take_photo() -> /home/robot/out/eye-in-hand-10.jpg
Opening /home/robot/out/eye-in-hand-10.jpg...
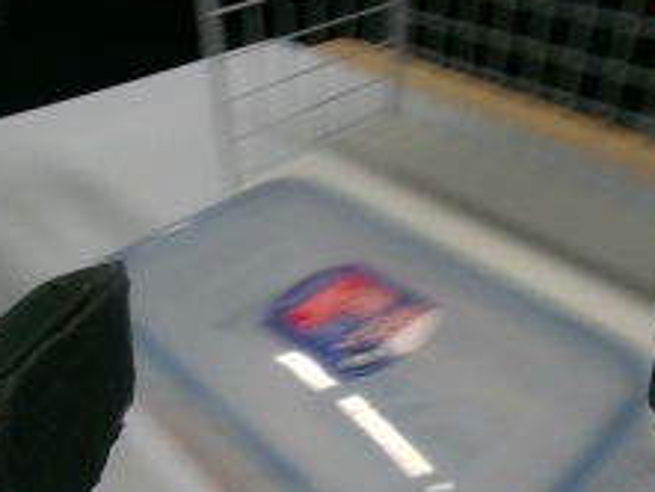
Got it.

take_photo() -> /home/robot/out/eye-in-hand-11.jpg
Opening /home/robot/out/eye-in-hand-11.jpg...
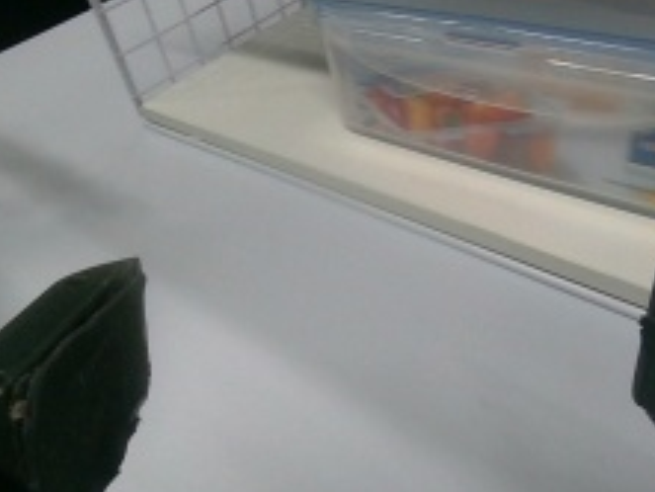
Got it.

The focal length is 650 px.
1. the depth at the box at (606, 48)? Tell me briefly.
Somewhere near 20.5 centimeters.
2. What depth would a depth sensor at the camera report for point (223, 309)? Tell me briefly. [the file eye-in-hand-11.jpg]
Around 26.2 centimeters.
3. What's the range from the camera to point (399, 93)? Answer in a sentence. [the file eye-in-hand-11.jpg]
The camera is 28.2 centimeters from point (399, 93).
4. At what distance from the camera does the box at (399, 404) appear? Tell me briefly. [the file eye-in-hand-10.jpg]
19.7 centimeters, roughly.
